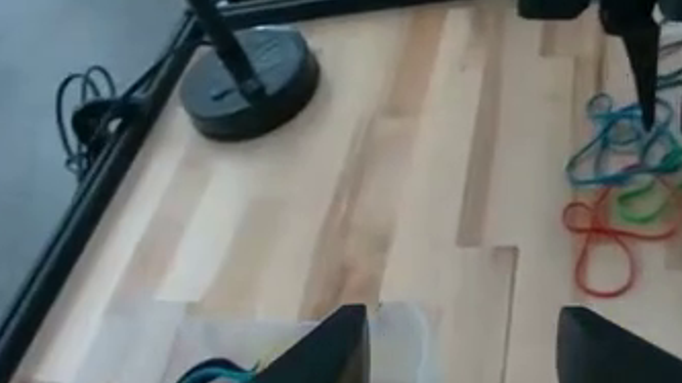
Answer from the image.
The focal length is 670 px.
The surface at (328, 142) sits 21.6in from the camera.
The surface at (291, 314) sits 17.7in from the camera.
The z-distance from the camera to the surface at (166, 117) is 25.7in.
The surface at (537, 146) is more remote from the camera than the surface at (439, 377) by 3.4in.
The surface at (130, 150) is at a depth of 24.6in.
